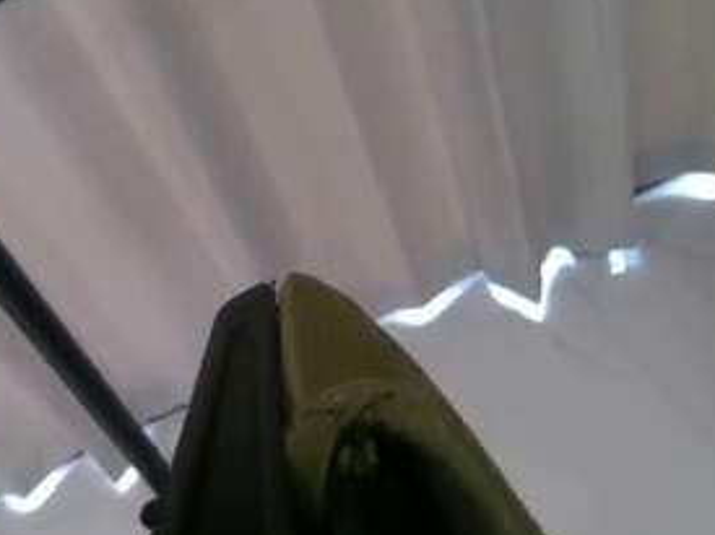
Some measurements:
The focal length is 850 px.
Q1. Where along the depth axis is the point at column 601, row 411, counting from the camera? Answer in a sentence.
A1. Along the camera's viewing axis, the point at column 601, row 411 is 1396mm out.

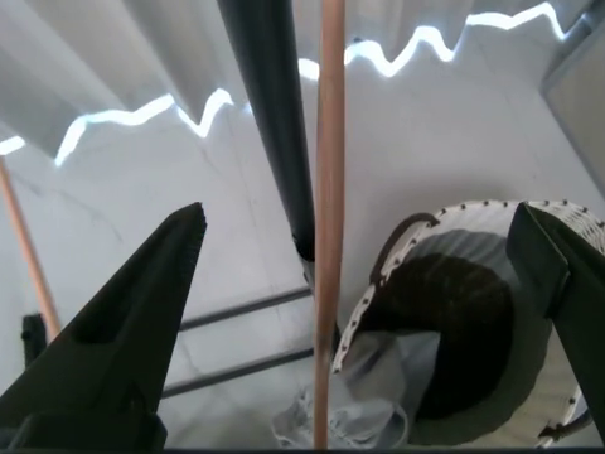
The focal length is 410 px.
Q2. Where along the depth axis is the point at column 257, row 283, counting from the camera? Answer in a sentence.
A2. Along the camera's viewing axis, the point at column 257, row 283 is 1075mm out.

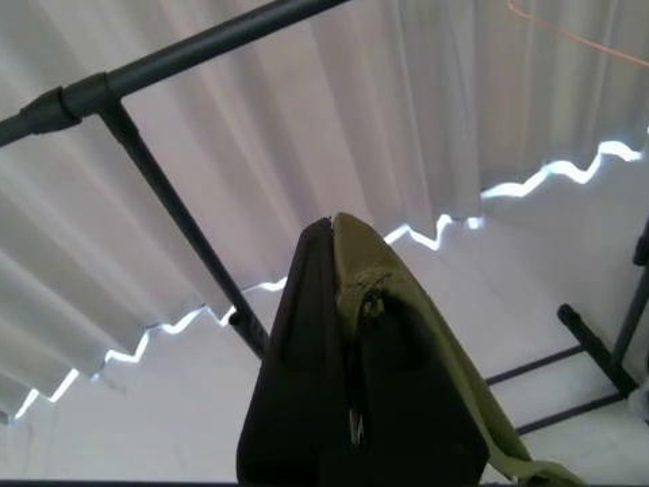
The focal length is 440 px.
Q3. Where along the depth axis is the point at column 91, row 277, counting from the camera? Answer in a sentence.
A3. Along the camera's viewing axis, the point at column 91, row 277 is 1426mm out.

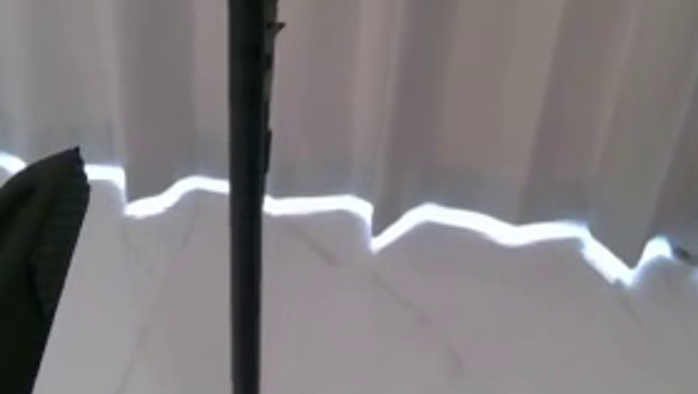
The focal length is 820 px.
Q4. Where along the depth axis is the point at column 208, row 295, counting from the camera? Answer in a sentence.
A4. Along the camera's viewing axis, the point at column 208, row 295 is 1201mm out.

